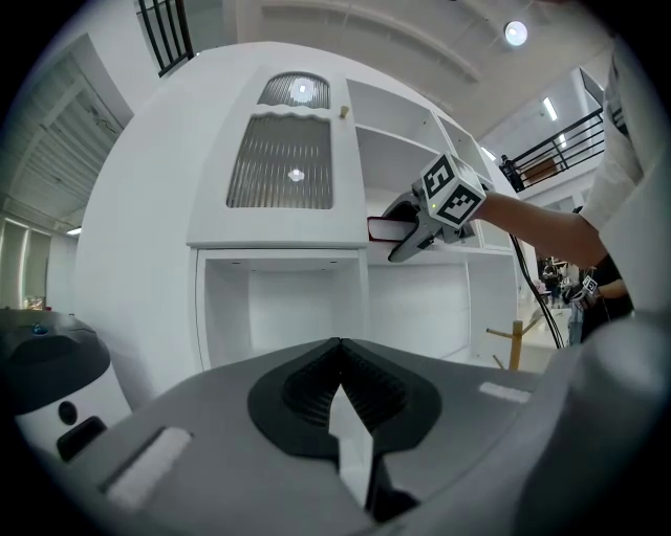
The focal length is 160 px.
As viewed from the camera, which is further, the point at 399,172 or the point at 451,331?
the point at 451,331

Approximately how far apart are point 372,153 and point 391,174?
126 millimetres

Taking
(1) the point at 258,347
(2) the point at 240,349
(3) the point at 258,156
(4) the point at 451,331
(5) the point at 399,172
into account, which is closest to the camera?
(3) the point at 258,156

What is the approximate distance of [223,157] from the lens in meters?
0.218

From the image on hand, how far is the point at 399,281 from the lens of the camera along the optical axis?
561mm

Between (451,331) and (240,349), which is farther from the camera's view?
(451,331)

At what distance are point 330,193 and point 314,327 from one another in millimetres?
378

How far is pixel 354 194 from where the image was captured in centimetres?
26.9

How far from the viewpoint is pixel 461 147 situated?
57.4 centimetres

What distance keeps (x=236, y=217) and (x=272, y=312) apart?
312 millimetres

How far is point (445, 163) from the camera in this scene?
0.184 metres

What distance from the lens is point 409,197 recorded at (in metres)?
0.275

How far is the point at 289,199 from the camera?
9.58 inches

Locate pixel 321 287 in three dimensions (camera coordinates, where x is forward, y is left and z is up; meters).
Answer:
(0.483, 0.049, -0.068)

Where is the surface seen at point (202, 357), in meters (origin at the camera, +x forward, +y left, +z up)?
(0.184, 0.211, -0.145)

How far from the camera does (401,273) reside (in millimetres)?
566

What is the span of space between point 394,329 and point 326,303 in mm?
273

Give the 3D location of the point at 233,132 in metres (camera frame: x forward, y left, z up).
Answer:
(0.226, 0.208, 0.267)

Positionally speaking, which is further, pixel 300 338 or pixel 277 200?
pixel 300 338

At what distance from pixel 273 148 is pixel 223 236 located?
19.3cm

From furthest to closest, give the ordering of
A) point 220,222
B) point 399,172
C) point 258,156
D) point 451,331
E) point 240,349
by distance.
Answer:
1. point 451,331
2. point 399,172
3. point 240,349
4. point 258,156
5. point 220,222

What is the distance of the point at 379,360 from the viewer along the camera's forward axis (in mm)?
74

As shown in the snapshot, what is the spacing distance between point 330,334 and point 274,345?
0.577ft
